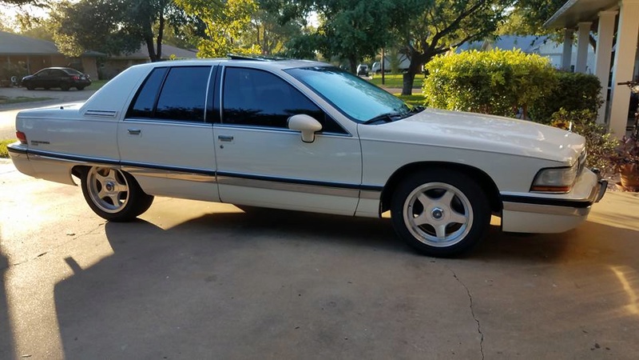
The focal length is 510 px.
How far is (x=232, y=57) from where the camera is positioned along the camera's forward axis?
17.2ft

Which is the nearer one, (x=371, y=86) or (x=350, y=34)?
(x=371, y=86)

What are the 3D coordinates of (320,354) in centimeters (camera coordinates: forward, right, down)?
(300, 1, 103)

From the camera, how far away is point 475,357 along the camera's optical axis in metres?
2.92

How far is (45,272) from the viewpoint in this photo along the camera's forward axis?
14.1ft

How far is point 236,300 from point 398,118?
7.30ft

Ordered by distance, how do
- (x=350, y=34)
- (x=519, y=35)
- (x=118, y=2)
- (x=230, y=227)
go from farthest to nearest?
1. (x=118, y=2)
2. (x=519, y=35)
3. (x=350, y=34)
4. (x=230, y=227)

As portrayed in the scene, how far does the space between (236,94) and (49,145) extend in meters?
2.30

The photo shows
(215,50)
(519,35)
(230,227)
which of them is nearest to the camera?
(230,227)

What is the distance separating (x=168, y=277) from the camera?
13.5ft

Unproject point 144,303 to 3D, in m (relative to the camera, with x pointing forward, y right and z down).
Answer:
(3.68, -1.27, 0.89)

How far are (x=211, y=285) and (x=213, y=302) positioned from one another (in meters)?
0.29

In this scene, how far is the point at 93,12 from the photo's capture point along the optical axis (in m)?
38.0

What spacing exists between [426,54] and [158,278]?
24741mm

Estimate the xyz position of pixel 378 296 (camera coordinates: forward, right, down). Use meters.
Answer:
(3.68, 0.43, 0.84)

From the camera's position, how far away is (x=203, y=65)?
16.8 feet

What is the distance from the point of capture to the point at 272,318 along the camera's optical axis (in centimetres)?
342

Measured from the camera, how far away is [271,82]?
15.6 ft

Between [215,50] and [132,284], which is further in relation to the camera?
[215,50]

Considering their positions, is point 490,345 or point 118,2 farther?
point 118,2

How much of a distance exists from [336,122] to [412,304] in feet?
5.47

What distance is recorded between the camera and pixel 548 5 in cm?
1788

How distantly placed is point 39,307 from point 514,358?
3.23 m
